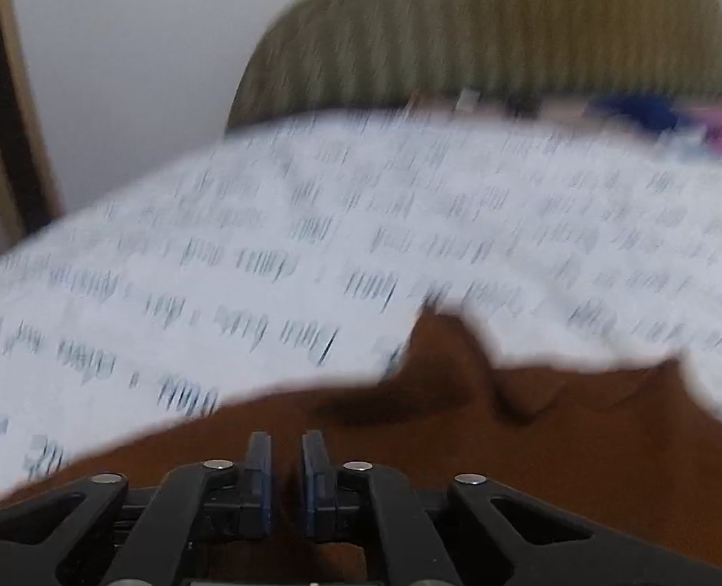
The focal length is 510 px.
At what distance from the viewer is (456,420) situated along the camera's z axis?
213 mm

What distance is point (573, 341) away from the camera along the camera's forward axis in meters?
0.287

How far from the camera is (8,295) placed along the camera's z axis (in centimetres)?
32.3

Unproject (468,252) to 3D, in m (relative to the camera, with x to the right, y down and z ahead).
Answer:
(0.080, -0.030, 0.378)

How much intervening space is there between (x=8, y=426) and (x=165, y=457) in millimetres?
101

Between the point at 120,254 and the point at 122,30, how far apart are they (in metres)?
0.848

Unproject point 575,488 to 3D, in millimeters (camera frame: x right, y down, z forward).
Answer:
(93, 80, 194)

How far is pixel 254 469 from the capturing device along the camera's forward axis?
4.09 inches

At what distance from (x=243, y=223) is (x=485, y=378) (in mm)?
269

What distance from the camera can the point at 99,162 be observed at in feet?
3.456

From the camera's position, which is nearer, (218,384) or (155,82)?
(218,384)

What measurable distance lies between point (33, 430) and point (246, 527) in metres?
0.204

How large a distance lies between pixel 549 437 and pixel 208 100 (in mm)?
1077

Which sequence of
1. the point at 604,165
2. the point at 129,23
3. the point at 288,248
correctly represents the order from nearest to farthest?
the point at 288,248
the point at 604,165
the point at 129,23

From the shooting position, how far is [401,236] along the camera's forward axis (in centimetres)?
40.2

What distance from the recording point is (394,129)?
0.649 metres

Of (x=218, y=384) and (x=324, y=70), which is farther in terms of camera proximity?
(x=324, y=70)

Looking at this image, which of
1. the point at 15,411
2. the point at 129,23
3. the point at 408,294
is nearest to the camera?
the point at 15,411

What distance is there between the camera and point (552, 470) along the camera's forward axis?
0.203 meters

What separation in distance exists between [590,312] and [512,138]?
346mm

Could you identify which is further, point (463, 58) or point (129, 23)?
point (463, 58)

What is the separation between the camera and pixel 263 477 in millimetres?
101

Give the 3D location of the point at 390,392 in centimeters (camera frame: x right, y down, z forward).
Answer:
(1.3, 4.4, 22.6)
